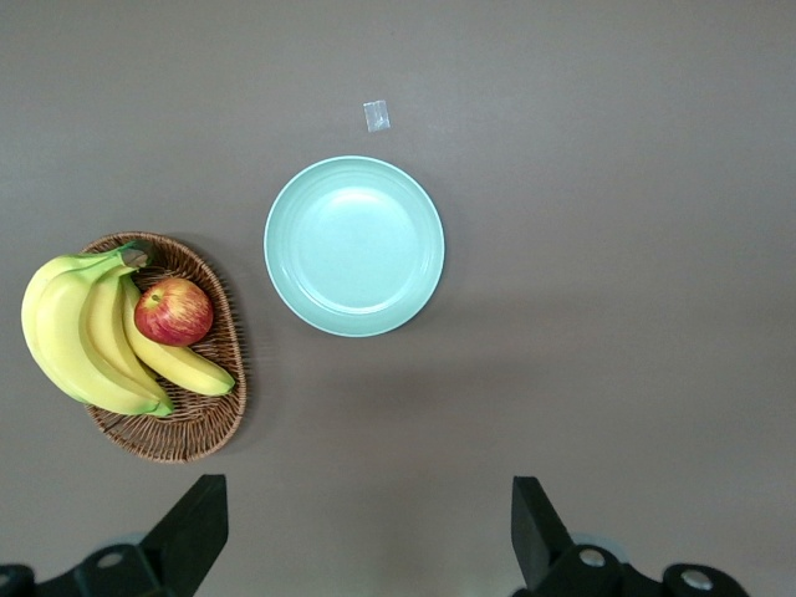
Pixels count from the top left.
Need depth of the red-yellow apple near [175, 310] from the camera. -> Roughly 503 mm.
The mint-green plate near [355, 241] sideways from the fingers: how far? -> Left 43 mm.
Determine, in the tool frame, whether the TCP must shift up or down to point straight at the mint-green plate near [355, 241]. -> Up.
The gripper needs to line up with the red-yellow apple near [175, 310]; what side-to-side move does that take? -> Left 227 mm.
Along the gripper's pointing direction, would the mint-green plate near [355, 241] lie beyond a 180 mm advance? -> Yep.
